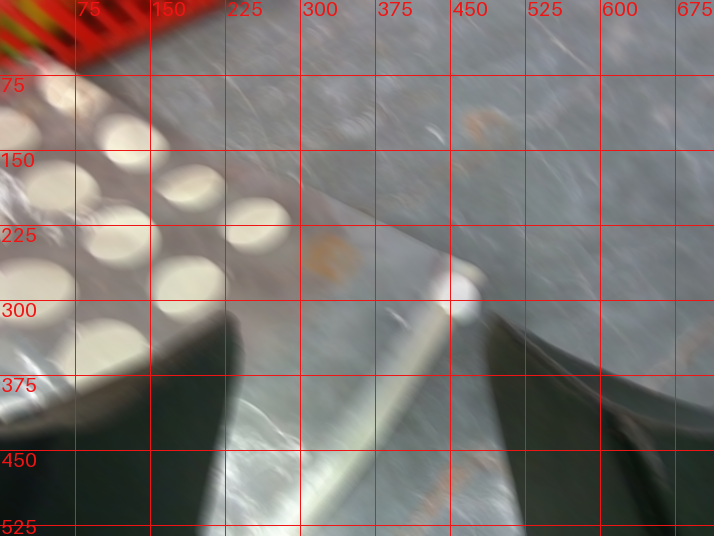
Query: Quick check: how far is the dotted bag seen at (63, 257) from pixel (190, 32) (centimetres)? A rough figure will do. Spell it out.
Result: fifteen centimetres
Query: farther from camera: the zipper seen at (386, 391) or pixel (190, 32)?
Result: pixel (190, 32)
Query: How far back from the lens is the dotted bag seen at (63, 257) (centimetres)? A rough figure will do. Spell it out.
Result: twenty centimetres
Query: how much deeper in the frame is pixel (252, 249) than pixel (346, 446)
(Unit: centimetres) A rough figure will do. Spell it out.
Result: four centimetres
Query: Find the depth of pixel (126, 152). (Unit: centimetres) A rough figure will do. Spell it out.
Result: twenty-four centimetres
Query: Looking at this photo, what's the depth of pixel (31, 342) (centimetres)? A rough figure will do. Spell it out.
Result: eighteen centimetres
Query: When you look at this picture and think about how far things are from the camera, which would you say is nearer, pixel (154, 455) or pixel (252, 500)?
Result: pixel (154, 455)
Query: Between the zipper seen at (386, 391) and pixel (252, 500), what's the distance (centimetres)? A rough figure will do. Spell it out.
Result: seven centimetres
